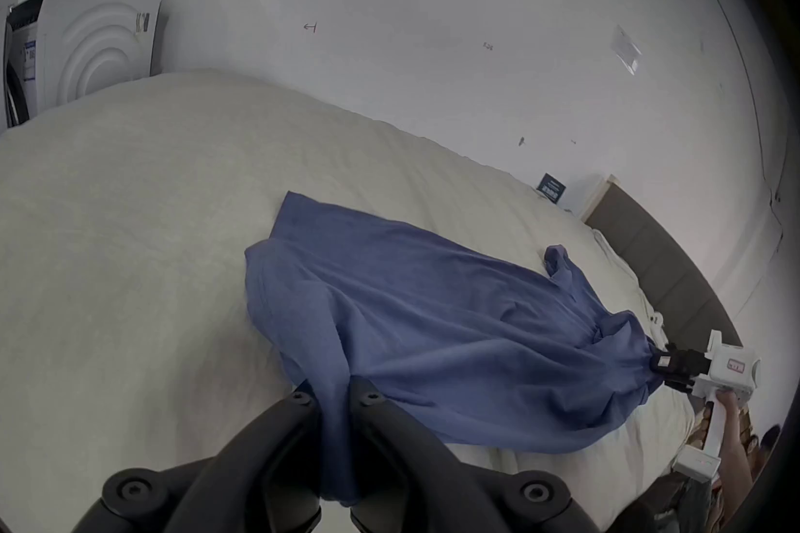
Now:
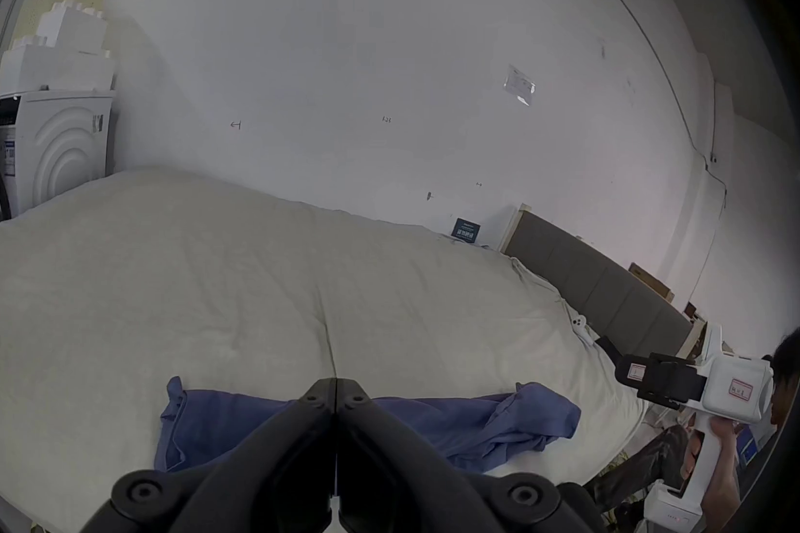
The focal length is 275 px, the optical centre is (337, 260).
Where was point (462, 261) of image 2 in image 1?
[554, 222]
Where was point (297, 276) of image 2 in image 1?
[401, 200]
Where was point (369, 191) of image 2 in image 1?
[458, 122]
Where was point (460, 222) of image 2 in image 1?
[547, 178]
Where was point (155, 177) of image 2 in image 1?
[209, 78]
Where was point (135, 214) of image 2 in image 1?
[180, 108]
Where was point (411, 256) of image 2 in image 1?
[511, 203]
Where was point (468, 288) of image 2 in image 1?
[568, 255]
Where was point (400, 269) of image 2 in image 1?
[505, 215]
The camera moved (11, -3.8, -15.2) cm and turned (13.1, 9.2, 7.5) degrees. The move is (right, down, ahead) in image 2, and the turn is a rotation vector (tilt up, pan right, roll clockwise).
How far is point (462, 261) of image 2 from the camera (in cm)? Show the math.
In image 1: (554, 222)
Lens distortion: too large to triangulate
Estimated depth ≈ 105.2 cm
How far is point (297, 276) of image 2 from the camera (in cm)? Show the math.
In image 1: (401, 200)
Lens distortion: small
Without the rotation = (401, 200) rotated by (-13.1, -9.2, -7.5) degrees = (351, 260)
Disparity in x = 351 − 297 = 54 px
Pixels from centre = 351 − 337 = 14 px
Depth = (focal length × move right − pixels from centre × move ahead) ÷ disparity = (275 × 11 − 14 × (-15.2)) ÷ 54 = (3025 − (-212.8)) ÷ 54 = 3237.8 ÷ 54 = 60.0 cm
